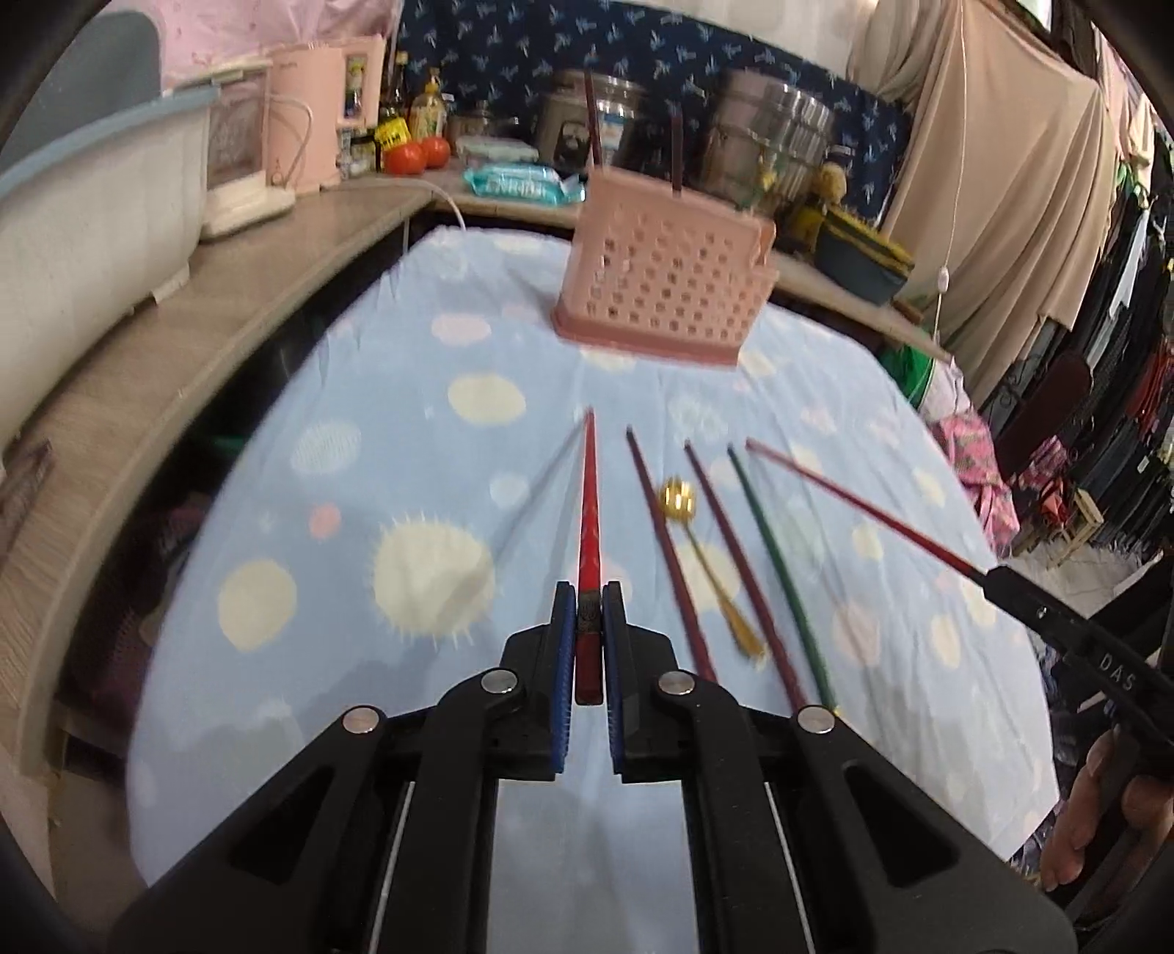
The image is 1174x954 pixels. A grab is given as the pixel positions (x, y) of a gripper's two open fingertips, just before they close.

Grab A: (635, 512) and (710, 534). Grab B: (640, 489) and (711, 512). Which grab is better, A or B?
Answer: B

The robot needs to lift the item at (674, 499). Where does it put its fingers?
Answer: [[643, 491], [709, 509]]

